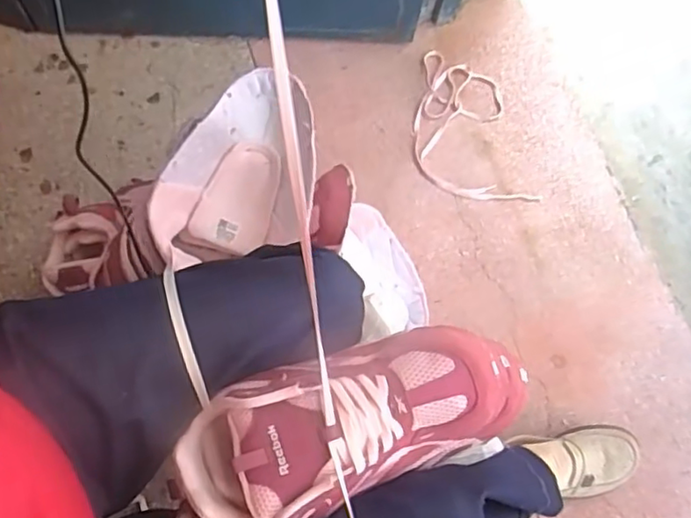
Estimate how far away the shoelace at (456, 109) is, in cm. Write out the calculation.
Endpoints: (428, 51), (487, 201)
Actual size ≈ 26.3 cm
Size in the image = √((487 - 428)² + (201 - 51)²) = 161 px
Focal length ≈ 630 px
Distance from the camera = focal length · actual size / size in the image = 630 · 26.3 / 161 = 102.9 cm
